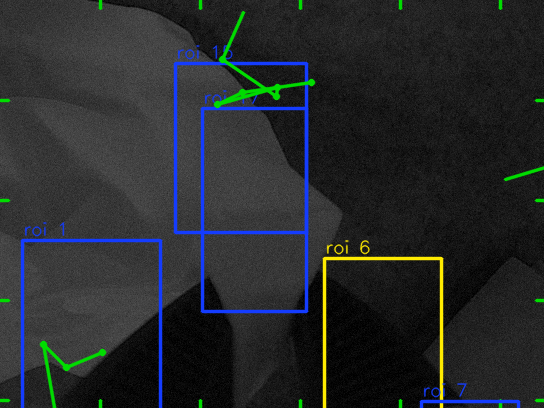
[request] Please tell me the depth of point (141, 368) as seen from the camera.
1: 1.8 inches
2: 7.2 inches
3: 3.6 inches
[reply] 3: 3.6 inches
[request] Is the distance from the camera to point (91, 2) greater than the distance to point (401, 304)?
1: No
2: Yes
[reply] 1: No
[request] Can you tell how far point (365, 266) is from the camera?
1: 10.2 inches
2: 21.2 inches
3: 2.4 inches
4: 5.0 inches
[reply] 1: 10.2 inches
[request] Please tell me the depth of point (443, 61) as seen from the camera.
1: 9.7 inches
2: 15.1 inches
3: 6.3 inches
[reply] 1: 9.7 inches
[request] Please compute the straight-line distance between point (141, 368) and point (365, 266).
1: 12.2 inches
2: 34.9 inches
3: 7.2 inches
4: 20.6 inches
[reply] 3: 7.2 inches
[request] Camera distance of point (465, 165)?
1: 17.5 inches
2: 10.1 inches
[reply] 2: 10.1 inches
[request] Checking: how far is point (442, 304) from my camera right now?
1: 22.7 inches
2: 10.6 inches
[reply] 2: 10.6 inches
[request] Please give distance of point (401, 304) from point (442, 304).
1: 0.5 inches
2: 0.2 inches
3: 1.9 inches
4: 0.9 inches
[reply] 4: 0.9 inches
